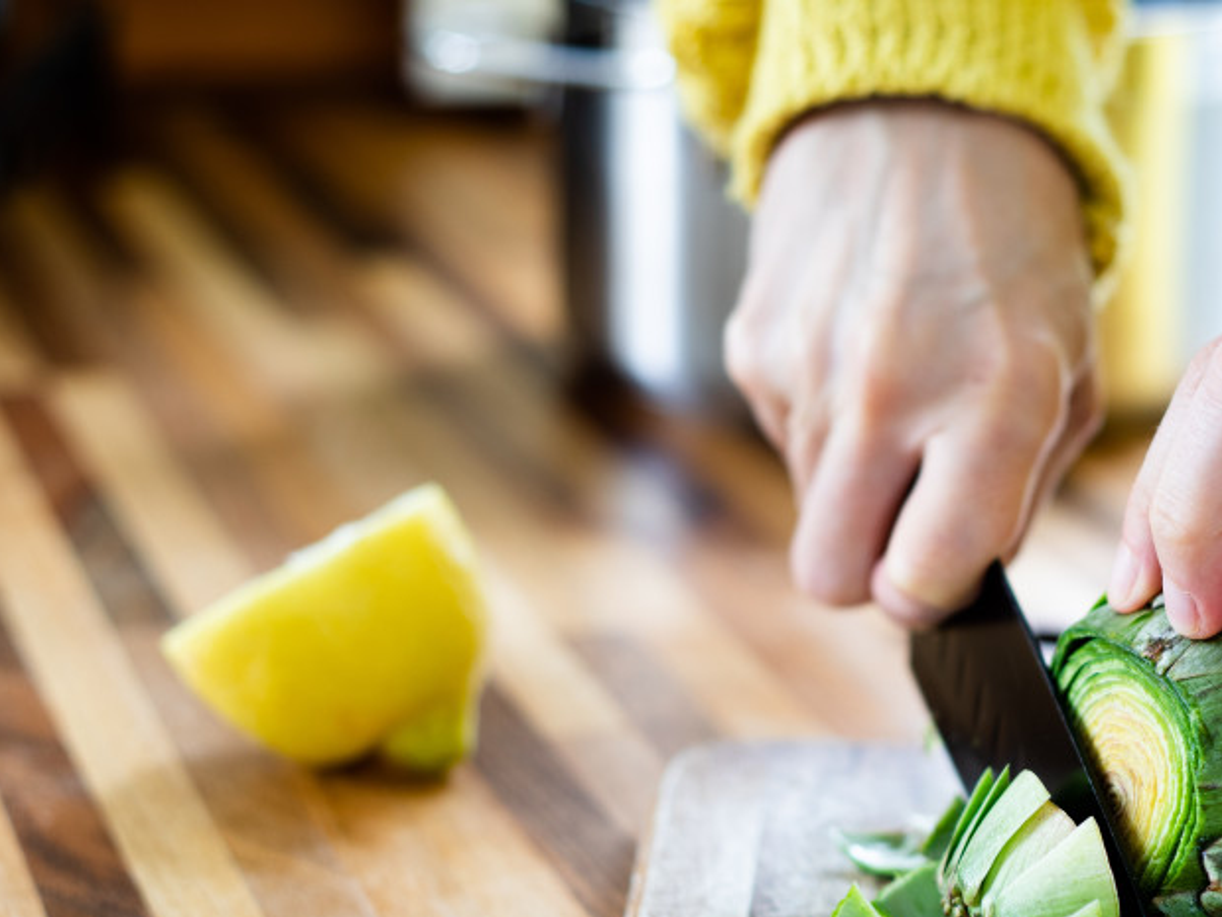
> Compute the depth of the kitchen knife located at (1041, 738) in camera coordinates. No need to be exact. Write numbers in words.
seventy centimetres
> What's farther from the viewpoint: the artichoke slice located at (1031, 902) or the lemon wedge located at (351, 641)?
the lemon wedge
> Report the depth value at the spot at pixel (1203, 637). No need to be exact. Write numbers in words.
sixty-seven centimetres
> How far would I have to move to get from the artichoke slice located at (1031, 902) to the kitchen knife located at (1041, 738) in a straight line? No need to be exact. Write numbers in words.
five centimetres
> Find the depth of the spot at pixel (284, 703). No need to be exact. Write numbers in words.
seventy-seven centimetres
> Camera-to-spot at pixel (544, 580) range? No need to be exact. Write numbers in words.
ninety-four centimetres
